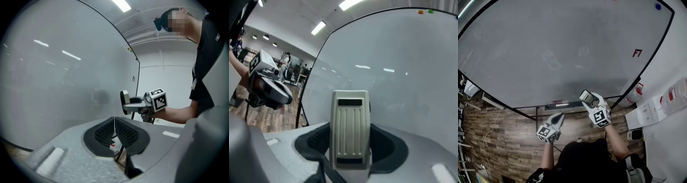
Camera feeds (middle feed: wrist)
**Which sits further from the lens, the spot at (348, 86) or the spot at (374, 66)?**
the spot at (348, 86)

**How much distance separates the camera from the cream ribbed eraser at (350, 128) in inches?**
about 3.0 inches

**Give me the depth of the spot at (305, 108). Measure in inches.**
about 22.4 inches

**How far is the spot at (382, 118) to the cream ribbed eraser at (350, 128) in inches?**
about 4.3 inches

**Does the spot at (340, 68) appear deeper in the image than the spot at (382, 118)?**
yes

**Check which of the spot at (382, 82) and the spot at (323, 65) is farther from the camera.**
the spot at (323, 65)

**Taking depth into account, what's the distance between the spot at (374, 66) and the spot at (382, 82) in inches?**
about 2.4 inches

